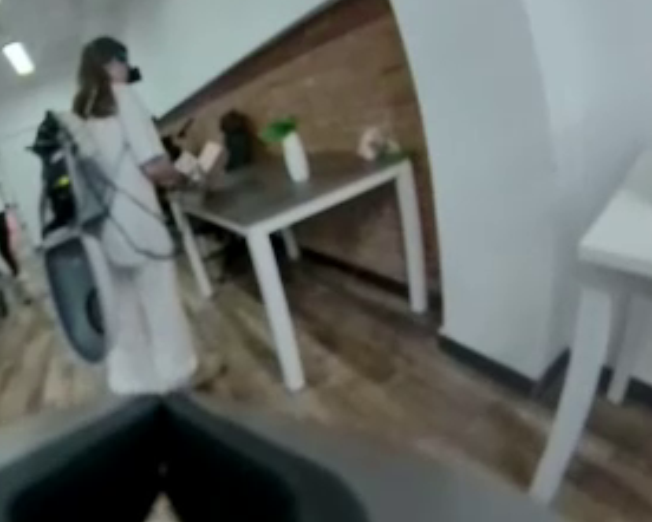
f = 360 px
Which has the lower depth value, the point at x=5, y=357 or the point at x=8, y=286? the point at x=5, y=357
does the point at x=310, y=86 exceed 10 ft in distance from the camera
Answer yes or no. no
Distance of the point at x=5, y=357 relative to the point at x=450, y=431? 8.7 ft
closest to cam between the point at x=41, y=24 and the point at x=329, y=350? the point at x=329, y=350
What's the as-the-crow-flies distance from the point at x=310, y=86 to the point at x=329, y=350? 4.3 ft
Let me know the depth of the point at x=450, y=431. 3.9 ft
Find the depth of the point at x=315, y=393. 4.7 ft
